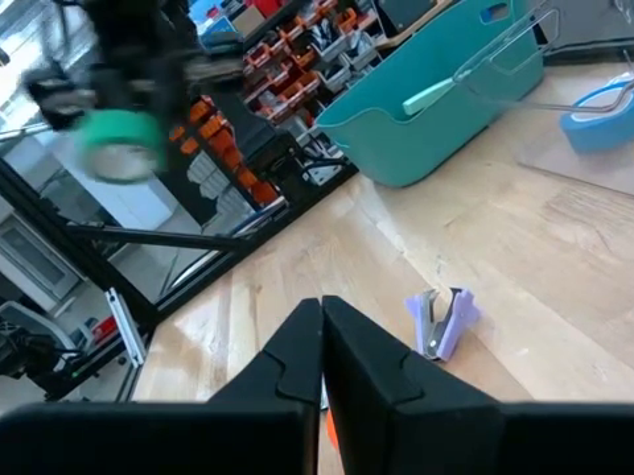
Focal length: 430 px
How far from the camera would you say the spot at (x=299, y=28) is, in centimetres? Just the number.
214.4
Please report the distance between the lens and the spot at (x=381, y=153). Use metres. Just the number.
0.531
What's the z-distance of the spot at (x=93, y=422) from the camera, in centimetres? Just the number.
3.3
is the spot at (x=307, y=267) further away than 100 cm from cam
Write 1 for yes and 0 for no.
0
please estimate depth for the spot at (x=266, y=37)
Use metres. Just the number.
2.196
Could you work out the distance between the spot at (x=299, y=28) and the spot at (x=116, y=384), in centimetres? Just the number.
196.7
